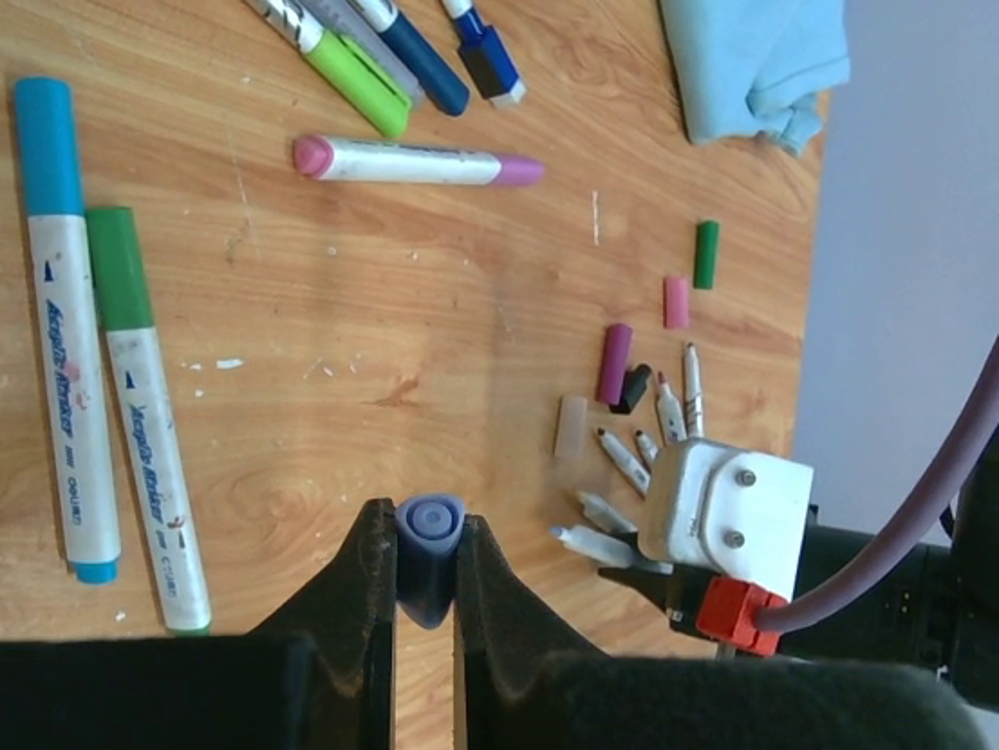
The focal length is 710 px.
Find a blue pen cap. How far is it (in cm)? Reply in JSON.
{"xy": [46, 125], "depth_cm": 16.2}
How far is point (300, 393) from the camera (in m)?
0.23
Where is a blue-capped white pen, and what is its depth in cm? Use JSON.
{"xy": [427, 67], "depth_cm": 24.7}
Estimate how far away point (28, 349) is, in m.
0.17
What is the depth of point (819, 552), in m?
0.27
